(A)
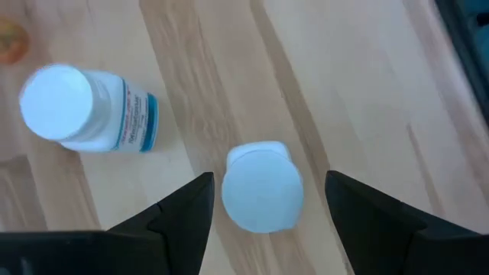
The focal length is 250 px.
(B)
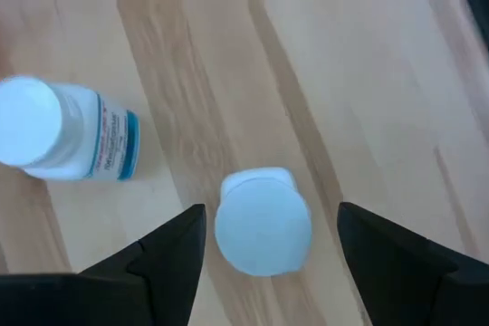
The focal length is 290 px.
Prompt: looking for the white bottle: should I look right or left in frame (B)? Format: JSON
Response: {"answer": "left"}

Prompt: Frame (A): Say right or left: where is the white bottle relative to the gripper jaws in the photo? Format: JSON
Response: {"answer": "left"}

